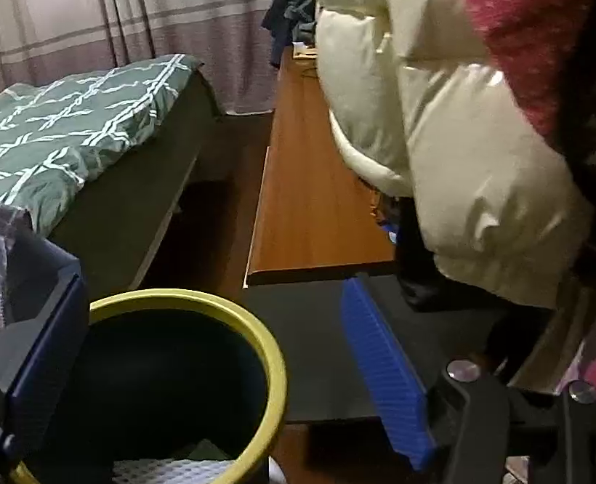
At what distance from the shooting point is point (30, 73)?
267.7 centimetres

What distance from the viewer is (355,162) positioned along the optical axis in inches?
13.89

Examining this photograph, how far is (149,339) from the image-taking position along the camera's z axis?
41.2 cm

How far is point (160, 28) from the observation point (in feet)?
8.47

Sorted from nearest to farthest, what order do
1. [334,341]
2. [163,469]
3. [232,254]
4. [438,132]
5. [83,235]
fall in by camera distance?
1. [438,132]
2. [163,469]
3. [334,341]
4. [83,235]
5. [232,254]

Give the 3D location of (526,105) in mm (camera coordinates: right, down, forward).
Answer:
(94, -49, 156)

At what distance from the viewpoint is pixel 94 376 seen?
391 millimetres

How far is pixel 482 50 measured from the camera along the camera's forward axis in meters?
0.19

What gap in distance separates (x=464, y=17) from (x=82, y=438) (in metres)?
0.45

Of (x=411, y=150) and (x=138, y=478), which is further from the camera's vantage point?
(x=138, y=478)

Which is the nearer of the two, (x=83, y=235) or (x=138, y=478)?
(x=138, y=478)

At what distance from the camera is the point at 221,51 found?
8.728ft

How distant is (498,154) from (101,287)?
3.377 ft

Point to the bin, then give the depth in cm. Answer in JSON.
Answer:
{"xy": [278, 392], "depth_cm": 30.1}

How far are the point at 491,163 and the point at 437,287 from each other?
22.4 centimetres

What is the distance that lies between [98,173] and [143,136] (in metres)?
0.29

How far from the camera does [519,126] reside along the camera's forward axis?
183 millimetres

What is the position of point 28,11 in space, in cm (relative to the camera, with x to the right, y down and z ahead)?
(-188.8, -161.1, 244.4)
